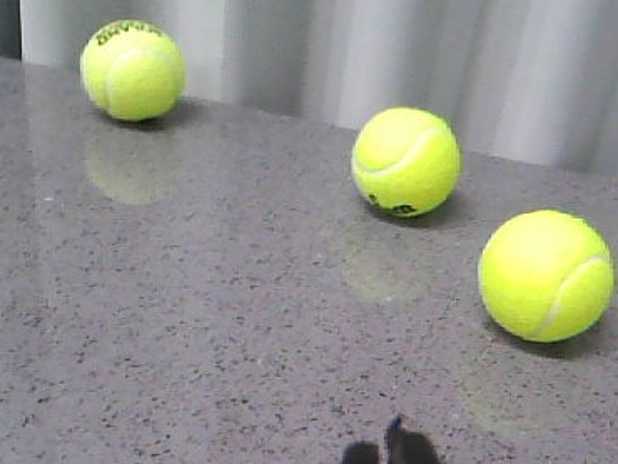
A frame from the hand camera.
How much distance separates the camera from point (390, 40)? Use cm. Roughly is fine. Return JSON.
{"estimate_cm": 62}
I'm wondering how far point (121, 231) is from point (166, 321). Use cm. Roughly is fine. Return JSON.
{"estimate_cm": 9}
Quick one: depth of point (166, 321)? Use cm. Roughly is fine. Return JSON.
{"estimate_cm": 40}
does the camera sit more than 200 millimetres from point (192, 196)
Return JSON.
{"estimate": true}
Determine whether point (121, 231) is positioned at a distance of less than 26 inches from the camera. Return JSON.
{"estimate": true}
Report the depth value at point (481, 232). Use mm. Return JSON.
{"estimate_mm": 517}
